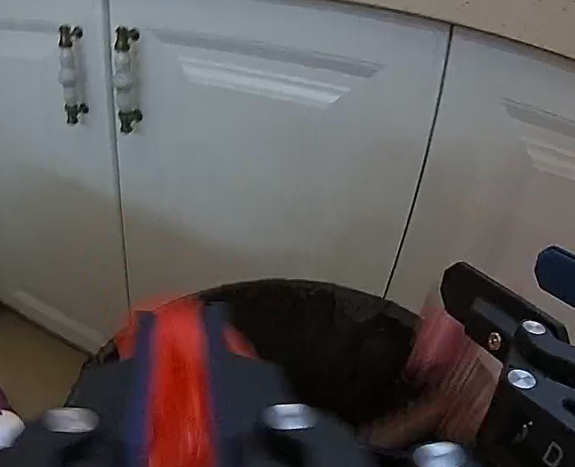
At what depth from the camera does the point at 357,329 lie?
1.187 feet

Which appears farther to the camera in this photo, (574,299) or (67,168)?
(67,168)

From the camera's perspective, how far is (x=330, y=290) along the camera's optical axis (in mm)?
362

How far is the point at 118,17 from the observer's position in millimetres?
442

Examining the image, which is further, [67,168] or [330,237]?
[67,168]

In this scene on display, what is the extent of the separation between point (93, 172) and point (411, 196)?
0.380 m

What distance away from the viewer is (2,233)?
2.340ft

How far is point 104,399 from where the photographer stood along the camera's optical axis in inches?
3.37

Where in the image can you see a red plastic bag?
(179, 400)

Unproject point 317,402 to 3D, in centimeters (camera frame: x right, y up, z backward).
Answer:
(2.9, -14.0, -39.0)

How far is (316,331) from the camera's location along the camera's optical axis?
37.0cm

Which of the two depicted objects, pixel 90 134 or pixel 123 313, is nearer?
pixel 90 134

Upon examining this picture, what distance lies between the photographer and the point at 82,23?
0.455m

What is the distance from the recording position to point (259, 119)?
1.514ft

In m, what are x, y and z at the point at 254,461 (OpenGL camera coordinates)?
(-0.004, -0.039, -0.076)

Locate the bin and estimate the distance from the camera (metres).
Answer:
(329, 306), 0.363 metres

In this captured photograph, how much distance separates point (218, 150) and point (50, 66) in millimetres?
233

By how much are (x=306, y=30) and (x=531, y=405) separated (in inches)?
14.78

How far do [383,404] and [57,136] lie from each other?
0.487 m
